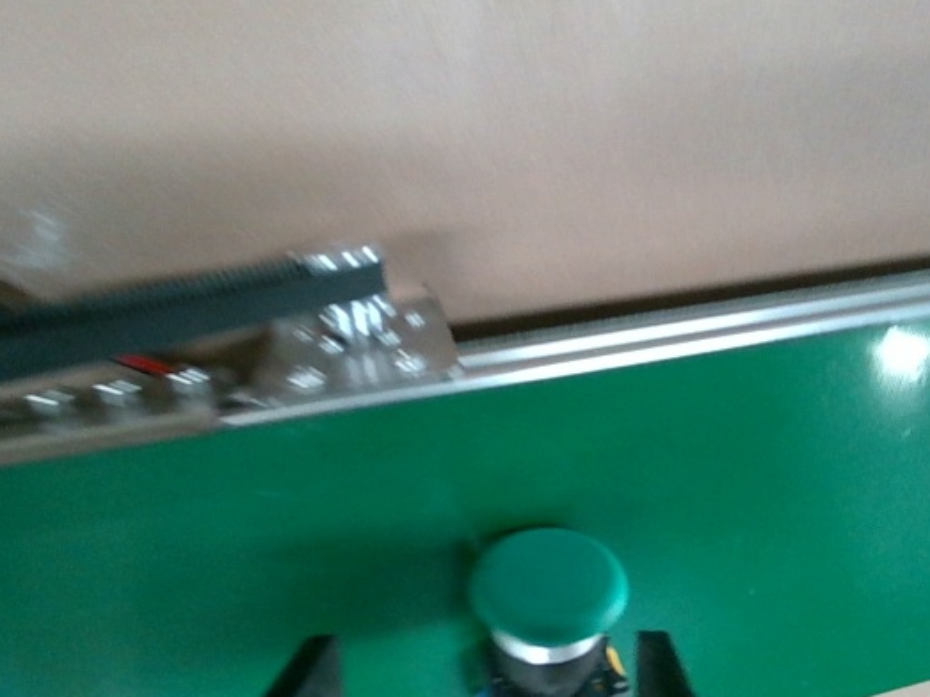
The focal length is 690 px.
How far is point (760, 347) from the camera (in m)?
0.18
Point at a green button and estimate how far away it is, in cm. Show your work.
Location: (550, 585)
Endpoints: (470, 587), (626, 587)
Size in the image = 626 - 470 = 156 px
True size: about 4.1 cm
Distance from the camera = focal length * true size / size in the image = 690 * 4.1 / 156 = 18.1 cm
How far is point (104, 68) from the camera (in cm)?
17.8
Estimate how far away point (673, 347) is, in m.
0.17
